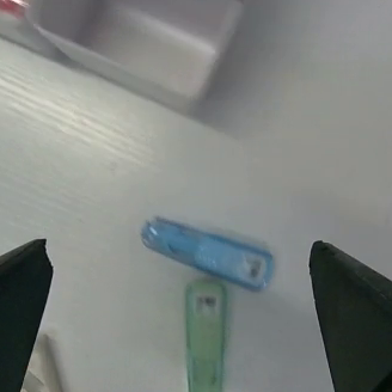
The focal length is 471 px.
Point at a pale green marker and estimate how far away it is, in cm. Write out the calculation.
Position in the image: (206, 342)
Endpoints: (185, 345), (225, 345)
Apparent size = 225 - 185 = 40 px
True size ≈ 2.5 cm
Distance = focal length × true size / apparent size = 471 × 2.5 / 40 = 29.4 cm
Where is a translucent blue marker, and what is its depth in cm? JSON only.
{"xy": [206, 253], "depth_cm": 29.4}
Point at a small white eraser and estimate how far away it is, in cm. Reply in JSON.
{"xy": [39, 387], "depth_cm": 29.3}
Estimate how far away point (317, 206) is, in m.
0.306
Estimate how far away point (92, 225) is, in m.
0.304
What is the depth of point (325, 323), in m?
0.131
